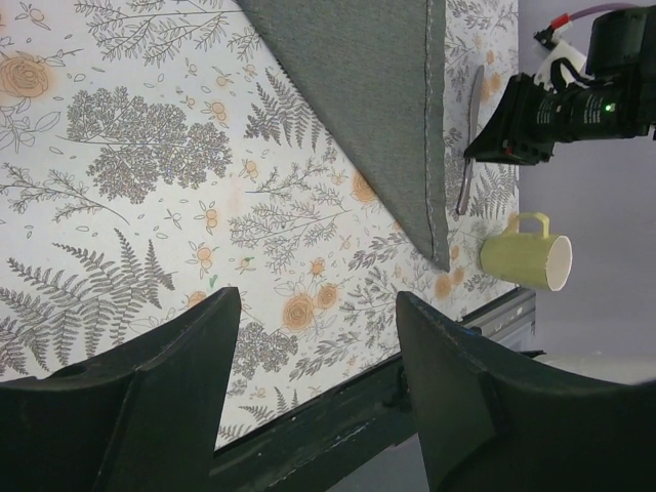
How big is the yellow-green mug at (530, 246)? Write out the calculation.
Real size ≈ 10.8 cm
Endpoints: (518, 283), (541, 213)
Size in pixels = sqrt((541 - 518)^2 + (283 - 213)^2) = 74 px
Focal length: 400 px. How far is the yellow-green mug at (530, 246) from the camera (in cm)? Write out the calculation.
Distance from the camera = focal length * real size / size in pixels = 400 * 10.8 / 74 = 58.4 cm
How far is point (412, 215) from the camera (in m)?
0.534
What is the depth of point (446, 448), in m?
0.091
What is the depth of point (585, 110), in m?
0.421
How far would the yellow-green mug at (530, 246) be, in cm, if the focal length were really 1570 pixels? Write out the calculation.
Distance from the camera = focal length * real size / size in pixels = 1570 * 10.8 / 74 = 229.1 cm
